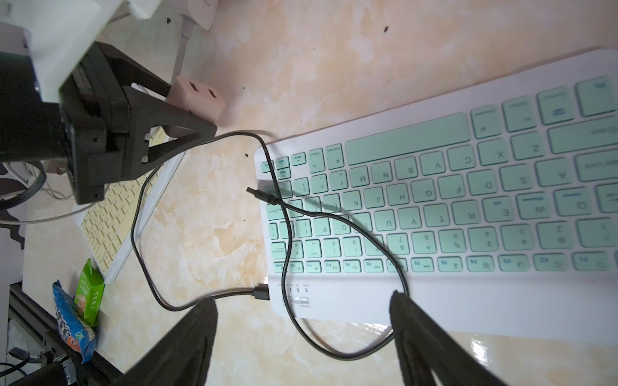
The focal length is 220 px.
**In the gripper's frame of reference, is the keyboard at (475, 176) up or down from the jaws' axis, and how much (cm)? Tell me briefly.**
It's 2.7 cm up.

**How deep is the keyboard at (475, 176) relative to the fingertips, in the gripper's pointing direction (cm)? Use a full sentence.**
The forward offset of the keyboard at (475, 176) from the gripper's fingertips along the approach axis is 7.4 cm.

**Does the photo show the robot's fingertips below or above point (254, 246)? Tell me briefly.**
The robot's fingertips appear below point (254, 246) in the photo.

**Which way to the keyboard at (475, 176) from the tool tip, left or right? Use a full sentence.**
For alignment with the keyboard at (475, 176), the direction of travel is right.

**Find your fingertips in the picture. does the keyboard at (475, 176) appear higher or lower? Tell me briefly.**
The keyboard at (475, 176) is higher in the picture.

